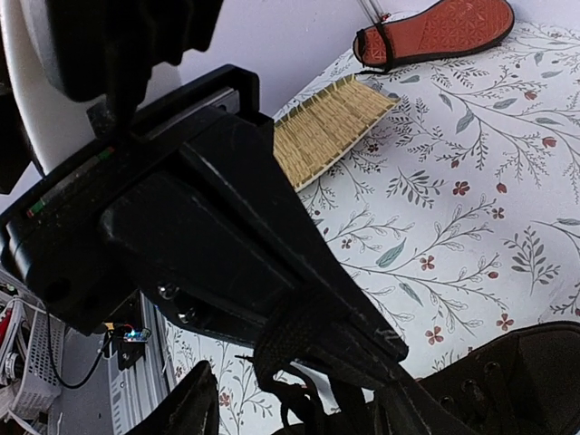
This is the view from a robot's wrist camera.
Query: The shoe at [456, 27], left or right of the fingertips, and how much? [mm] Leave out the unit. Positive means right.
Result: +223
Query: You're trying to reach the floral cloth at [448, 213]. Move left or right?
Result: right
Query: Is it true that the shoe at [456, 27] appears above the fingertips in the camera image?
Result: yes
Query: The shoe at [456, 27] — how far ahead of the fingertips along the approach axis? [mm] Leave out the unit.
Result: 337
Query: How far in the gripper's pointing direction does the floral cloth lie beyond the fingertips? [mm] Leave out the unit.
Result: 166
